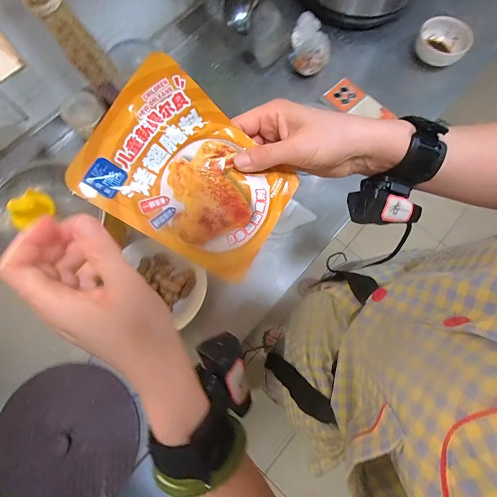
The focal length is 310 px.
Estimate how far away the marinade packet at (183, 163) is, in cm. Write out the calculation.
Edges: (106, 112), (273, 228)
Real size ≈ 15.6 cm
Size in pixels = √((273 - 106)² + (228 - 112)²) = 203 px
Depth = focal length · real size / size in pixels = 310 · 15.6 / 203 = 23.8 cm
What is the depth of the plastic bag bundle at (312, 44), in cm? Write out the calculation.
Edges: (310, 11), (305, 77)
Real size ≈ 12.4 cm
Size in pixels = √((310 - 305)² + (77 - 11)²) = 66 px
Depth = focal length · real size / size in pixels = 310 · 12.4 / 66 = 58.2 cm
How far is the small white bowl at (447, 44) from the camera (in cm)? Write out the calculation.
Edges: (414, 41), (473, 41)
Real size ≈ 12.0 cm
Size in pixels = 473 - 414 = 59 px
Depth = focal length · real size / size in pixels = 310 · 12.0 / 59 = 63.1 cm
